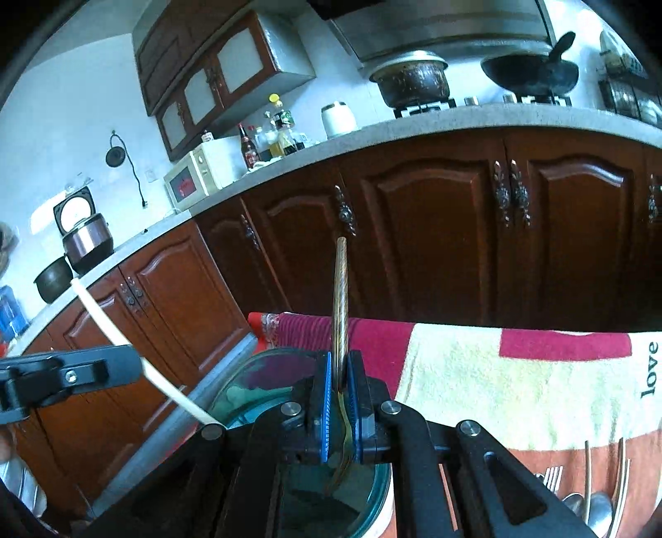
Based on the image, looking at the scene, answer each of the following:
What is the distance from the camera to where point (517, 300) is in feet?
1.760

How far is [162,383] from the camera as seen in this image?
0.098 meters

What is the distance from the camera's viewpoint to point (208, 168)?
1056mm

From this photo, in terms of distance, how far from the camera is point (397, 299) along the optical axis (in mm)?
742

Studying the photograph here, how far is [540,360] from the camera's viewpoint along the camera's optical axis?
170 millimetres

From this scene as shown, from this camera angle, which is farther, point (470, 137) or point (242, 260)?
point (242, 260)

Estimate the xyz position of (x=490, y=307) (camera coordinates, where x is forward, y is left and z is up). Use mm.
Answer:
(593, -422, -37)

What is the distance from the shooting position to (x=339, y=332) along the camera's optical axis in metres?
0.125

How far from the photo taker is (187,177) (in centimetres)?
113.7

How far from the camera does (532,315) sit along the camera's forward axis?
0.530 metres

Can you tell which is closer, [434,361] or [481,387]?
[481,387]

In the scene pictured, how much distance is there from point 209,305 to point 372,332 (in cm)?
105.8

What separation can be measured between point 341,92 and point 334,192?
704mm

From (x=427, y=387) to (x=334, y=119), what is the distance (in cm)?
76.1

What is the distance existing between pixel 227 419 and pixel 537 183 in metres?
0.627

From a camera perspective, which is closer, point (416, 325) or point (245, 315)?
point (416, 325)

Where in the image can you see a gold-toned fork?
[341,298]

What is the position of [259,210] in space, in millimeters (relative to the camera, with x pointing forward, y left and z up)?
(801, 248, 280)
